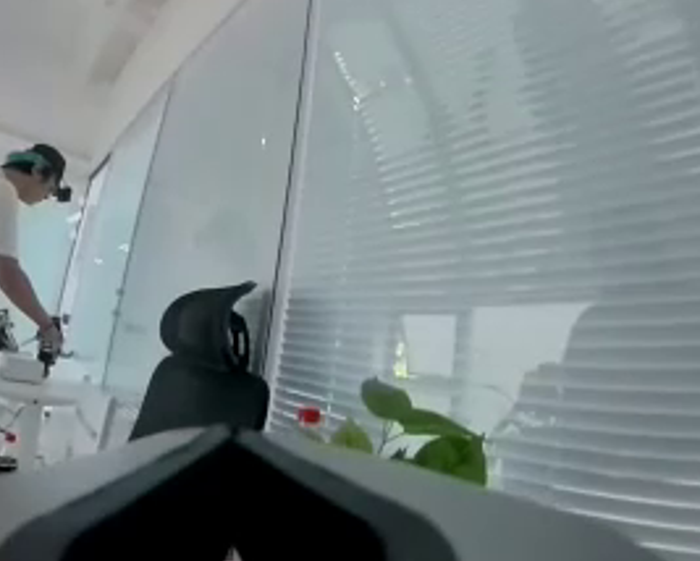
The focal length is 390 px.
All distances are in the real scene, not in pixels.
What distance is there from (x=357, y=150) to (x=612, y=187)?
0.46 m

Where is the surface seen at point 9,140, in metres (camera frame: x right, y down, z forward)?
(-3.025, -1.254, 2.564)

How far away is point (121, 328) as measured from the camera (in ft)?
4.96

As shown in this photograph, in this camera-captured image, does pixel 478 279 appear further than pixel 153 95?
No

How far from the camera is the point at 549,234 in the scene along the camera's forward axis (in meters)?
0.51

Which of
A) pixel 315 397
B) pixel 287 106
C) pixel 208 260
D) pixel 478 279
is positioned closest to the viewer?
pixel 478 279

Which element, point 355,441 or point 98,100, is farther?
point 98,100

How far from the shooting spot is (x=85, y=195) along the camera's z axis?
3.11m

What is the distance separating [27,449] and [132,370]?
497 mm

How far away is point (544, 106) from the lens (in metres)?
0.54

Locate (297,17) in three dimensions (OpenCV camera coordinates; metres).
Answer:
(-0.125, -0.792, 1.035)

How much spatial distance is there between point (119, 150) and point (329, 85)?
2.20 metres

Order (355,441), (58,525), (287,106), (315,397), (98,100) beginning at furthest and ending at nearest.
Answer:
(98,100)
(287,106)
(315,397)
(355,441)
(58,525)

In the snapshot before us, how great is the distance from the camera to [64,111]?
292.8 cm

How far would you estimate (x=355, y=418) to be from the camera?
2.151ft

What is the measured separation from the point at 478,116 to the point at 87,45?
146.65 inches

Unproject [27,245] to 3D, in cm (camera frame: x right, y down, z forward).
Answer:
(-283.0, -26.9, 274.3)

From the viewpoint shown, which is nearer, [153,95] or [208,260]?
[208,260]

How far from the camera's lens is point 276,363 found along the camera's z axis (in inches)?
31.74

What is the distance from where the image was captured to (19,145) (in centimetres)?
264.0

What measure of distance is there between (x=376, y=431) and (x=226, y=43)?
150.2 centimetres

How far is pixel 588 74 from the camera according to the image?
495 mm

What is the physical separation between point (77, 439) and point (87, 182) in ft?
9.96
